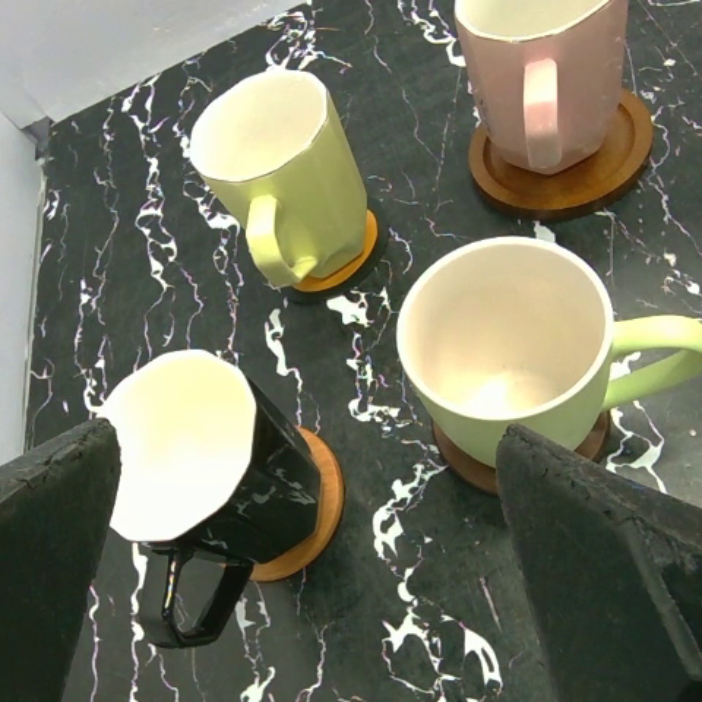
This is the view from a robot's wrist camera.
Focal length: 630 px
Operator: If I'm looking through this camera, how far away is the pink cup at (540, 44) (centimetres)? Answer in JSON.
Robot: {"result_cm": 29.3}
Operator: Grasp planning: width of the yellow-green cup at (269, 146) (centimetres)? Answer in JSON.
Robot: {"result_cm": 7.7}
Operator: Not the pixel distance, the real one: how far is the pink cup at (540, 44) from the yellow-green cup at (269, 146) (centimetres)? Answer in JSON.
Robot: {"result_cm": 14.5}
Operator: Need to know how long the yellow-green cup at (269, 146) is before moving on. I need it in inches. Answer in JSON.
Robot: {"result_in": 4.8}
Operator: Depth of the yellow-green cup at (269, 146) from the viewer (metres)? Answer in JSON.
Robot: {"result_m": 0.349}
